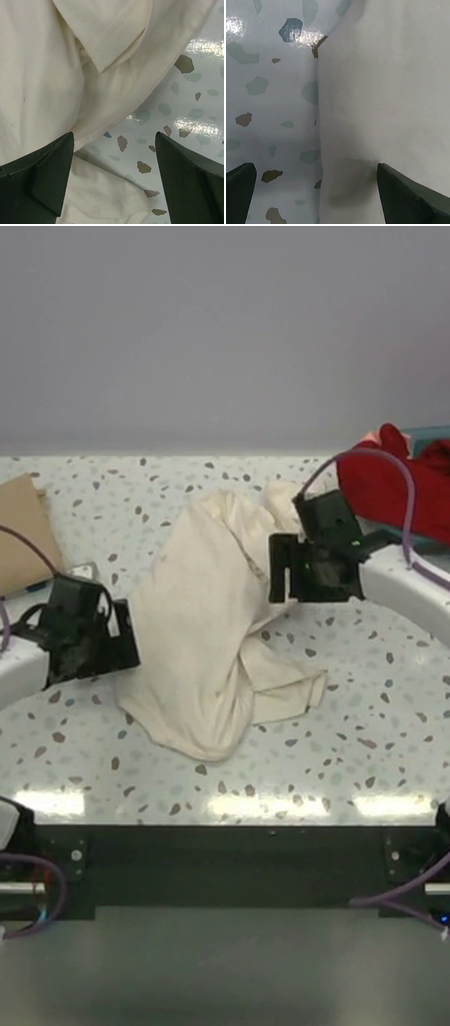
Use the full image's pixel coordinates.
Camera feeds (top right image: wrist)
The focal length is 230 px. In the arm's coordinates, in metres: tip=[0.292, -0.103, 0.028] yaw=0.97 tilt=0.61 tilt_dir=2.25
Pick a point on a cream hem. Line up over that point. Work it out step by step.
Cream hem: at (370, 221)
Where the gripper would land: (311, 157)
Gap right in the picture ~ 0.043 m
Gap up in the picture ~ -0.050 m
Picture right, in the arm's axes = (cos(yaw), sin(yaw)) = (cos(0.97), sin(0.97)) = (0.565, 0.825)
Picture up, in the arm's axes = (-sin(yaw), cos(yaw)) = (-0.825, 0.565)
Move = gap right * picture right + gap up * picture up = 0.043 * (0.565, 0.825) + (-0.050) * (-0.825, 0.565) = (0.066, 0.007) m
New position = tip + move = (0.292, -0.103) + (0.066, 0.007) = (0.358, -0.096) m
Distance to move = sqrt(0.066**2 + 0.007**2) = 0.066 m
Lined up before the move (within 0.02 m)? 0.066 >= 0.02, so no
